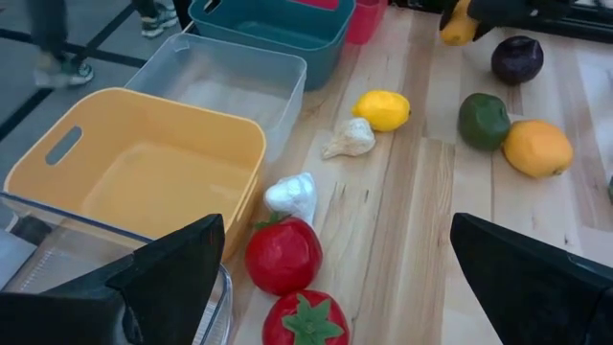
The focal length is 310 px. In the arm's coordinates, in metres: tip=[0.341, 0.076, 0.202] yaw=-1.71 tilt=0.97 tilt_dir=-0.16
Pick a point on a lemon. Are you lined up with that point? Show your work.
Lemon: pixel (382, 109)
Where the gripper would land if lowered straight down: (318, 316)
Error right in the picture ≈ 0.082 m
Error up in the picture ≈ 0.232 m
Picture right, in the arm's axes = (cos(yaw), sin(yaw)) = (cos(-1.71), sin(-1.71)) = (-0.139, -0.990)
Picture up, in the arm's axes = (-sin(yaw), cos(yaw)) = (0.990, -0.139)
Move = error right × picture right + error up × picture up = 0.082 × (-0.139, -0.990) + 0.232 × (0.990, -0.139) = (0.218, -0.113) m
Goal = tip + move = (0.341, 0.076) + (0.218, -0.113) = (0.559, -0.037) m
Distance to move = √(0.218² + (-0.113)²) = 0.246 m
Lined up (within 0.02 m)? 0.246 ≥ 0.02, so no
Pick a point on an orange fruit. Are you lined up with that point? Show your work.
Orange fruit: pixel (536, 147)
Where the gripper would land if lowered straight down: (318, 316)
Error right in the picture ≈ 0.246 m
Error up in the picture ≈ 0.175 m
Picture right, in the arm's axes = (cos(yaw), sin(yaw)) = (cos(-1.71), sin(-1.71)) = (-0.139, -0.990)
Picture up, in the arm's axes = (-sin(yaw), cos(yaw)) = (0.990, -0.139)
Move = error right × picture right + error up × picture up = 0.246 × (-0.139, -0.990) + 0.175 × (0.990, -0.139) = (0.139, -0.268) m
Goal = tip + move = (0.341, 0.076) + (0.139, -0.268) = (0.480, -0.192) m
Distance to move = √(0.139² + (-0.268)²) = 0.302 m
Lined up (within 0.02 m)? 0.302 ≥ 0.02, so no
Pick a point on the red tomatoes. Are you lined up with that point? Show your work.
Red tomatoes: pixel (283, 254)
Where the gripper would land if lowered straight down: (318, 316)
Error right in the picture ≈ -0.028 m
Error up in the picture ≈ 0.047 m
Picture right, in the arm's axes = (cos(yaw), sin(yaw)) = (cos(-1.71), sin(-1.71)) = (-0.139, -0.990)
Picture up, in the arm's axes = (-sin(yaw), cos(yaw)) = (0.990, -0.139)
Move = error right × picture right + error up × picture up = -0.028 × (-0.139, -0.990) + 0.047 × (0.990, -0.139) = (0.050, 0.021) m
Goal = tip + move = (0.341, 0.076) + (0.050, 0.021) = (0.391, 0.097) m
Distance to move = √(0.050² + 0.021²) = 0.054 m
Lined up (within 0.02 m)? 0.054 ≥ 0.02, so no
